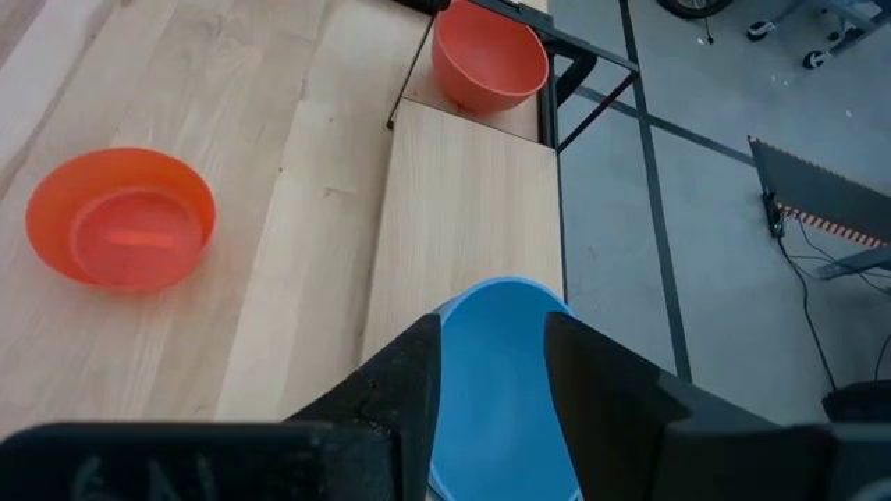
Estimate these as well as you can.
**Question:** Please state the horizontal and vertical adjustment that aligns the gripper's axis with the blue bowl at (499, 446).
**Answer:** Right 2.8 cm; down 19.8 cm

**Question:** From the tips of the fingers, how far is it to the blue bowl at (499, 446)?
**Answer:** 26.1 cm

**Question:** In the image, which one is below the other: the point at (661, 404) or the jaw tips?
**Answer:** The point at (661, 404)

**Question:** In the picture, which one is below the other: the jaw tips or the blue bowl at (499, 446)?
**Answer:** The blue bowl at (499, 446)

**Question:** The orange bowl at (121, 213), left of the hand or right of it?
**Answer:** Left

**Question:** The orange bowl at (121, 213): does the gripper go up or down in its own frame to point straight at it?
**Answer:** Down

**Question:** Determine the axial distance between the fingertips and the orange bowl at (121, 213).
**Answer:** 26.4 cm

